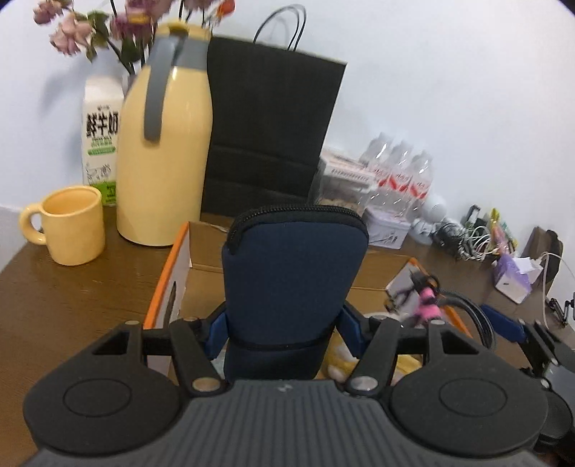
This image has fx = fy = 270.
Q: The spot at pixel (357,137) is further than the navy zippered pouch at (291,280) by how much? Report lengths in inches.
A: 17.8
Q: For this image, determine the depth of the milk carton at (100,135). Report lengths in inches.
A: 13.3
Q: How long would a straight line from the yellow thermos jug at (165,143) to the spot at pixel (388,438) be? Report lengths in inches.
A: 13.3
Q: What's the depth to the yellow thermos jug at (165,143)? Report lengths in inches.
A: 11.3
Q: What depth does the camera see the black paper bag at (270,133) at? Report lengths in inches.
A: 17.2
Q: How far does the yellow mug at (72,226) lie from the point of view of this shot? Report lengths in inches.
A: 9.8
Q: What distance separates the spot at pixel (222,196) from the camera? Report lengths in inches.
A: 18.9
